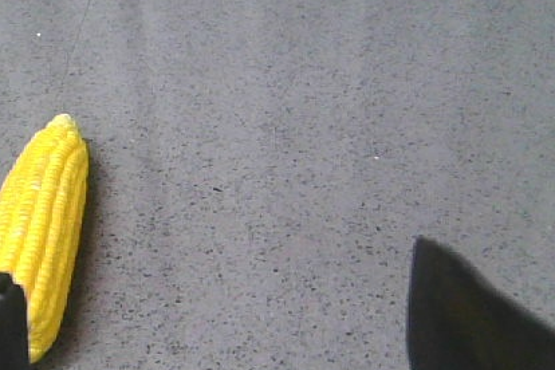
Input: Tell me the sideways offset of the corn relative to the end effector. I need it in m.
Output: left 0.091m
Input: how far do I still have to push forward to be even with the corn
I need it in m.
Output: 0.183m
